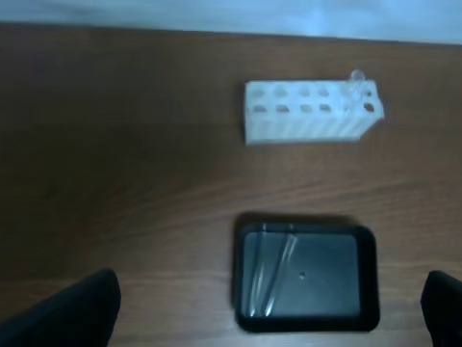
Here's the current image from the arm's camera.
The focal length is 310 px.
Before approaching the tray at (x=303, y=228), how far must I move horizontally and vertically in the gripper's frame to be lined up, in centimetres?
Right by 3.1cm, down by 19.8cm

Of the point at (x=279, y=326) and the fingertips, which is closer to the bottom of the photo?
The point at (x=279, y=326)

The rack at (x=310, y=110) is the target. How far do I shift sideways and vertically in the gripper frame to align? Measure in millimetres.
Right by 33mm, down by 34mm

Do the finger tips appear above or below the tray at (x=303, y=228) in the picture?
Below

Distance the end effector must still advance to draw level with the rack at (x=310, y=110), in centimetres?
33.6cm

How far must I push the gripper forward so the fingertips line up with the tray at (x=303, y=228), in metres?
0.300m

